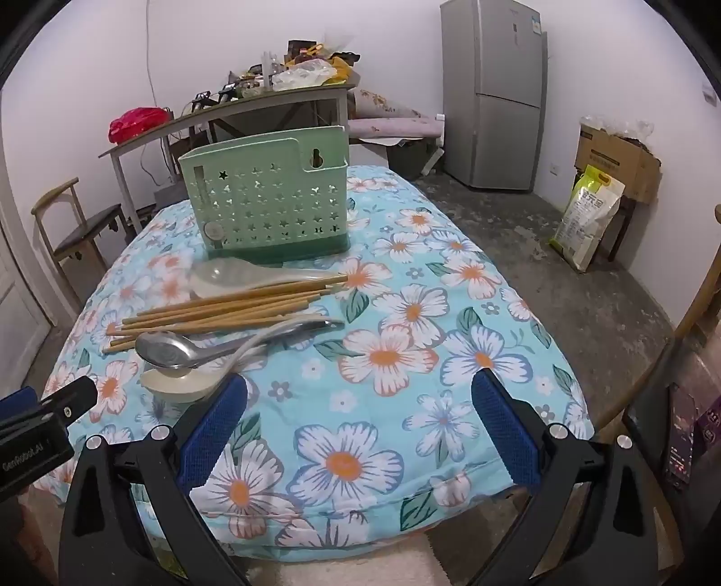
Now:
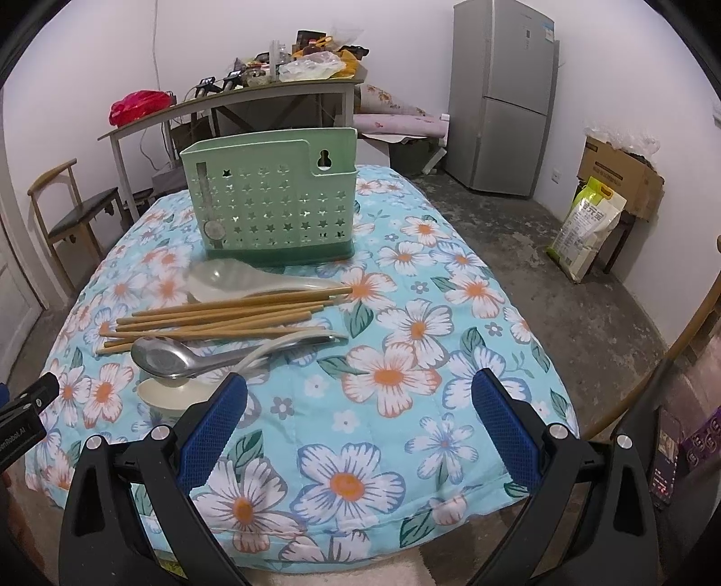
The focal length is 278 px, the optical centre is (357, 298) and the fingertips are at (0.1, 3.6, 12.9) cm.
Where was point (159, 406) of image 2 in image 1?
[163, 391]
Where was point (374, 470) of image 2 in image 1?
[371, 448]
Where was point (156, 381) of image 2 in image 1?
[159, 372]
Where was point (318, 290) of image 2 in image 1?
[315, 279]
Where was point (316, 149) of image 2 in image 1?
[307, 148]
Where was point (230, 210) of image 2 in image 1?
[228, 210]
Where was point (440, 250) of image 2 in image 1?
[434, 238]
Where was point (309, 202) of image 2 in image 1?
[303, 197]
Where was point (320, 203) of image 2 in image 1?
[313, 198]
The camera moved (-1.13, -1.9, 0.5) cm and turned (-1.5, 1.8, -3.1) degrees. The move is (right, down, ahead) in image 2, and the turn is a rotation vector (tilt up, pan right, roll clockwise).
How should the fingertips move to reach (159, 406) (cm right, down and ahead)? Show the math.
In image 1: (163, 391)
Lens distortion: too large to triangulate
Estimated depth ≈ 13.8 cm
Right of the camera ≈ -13.0 cm
Down from the camera ≈ 7.1 cm
From the fingertips = (right, down, depth) - fingertips = (-13.0, 7.1, 13.8) - (0.1, 3.6, 12.9) = (-13.1, 3.5, 0.9) cm
Would the fingertips close on that exact spot? no
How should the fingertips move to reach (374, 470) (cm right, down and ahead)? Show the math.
In image 1: (371, 448)
Lens distortion: too large to triangulate
Estimated depth ≈ 14.8 cm
Right of the camera ≈ 1.1 cm
Down from the camera ≈ 10.6 cm
From the fingertips = (right, down, depth) - fingertips = (1.1, 10.6, 14.8) - (0.1, 3.6, 12.9) = (1.0, 7.0, 1.9) cm
Would the fingertips close on that exact spot? no
